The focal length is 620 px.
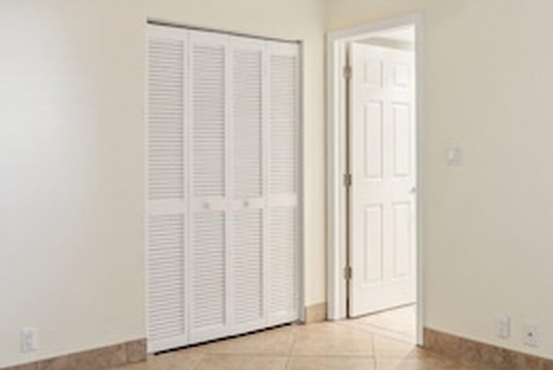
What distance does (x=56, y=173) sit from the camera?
3.55 meters

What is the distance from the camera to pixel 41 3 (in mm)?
3469

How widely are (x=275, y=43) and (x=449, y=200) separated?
170 cm

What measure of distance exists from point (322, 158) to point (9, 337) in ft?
7.91

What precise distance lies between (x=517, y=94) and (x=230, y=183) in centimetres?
195

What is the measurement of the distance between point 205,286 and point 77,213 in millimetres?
1034

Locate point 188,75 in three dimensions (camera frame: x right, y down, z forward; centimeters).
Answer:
(-57, -72, 405)

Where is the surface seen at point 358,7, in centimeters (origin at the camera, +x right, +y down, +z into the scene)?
(61, -129, 441)

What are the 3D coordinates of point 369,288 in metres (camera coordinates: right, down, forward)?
(0.74, 0.81, 4.84)

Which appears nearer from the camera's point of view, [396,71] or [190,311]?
[190,311]

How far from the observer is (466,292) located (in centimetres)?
378

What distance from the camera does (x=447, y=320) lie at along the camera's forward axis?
389 cm

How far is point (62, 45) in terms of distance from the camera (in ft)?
11.6

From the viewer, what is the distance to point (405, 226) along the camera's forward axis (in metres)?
5.10

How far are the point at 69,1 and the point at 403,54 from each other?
267 cm

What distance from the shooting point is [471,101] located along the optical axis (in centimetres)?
371

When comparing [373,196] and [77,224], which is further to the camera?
[373,196]

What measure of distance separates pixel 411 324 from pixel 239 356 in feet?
4.56

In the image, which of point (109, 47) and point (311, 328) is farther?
point (311, 328)

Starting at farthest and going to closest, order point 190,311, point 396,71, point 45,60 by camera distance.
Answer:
point 396,71 > point 190,311 > point 45,60

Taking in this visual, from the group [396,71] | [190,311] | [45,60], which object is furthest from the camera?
[396,71]

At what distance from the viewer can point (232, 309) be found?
433cm

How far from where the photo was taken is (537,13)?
132 inches
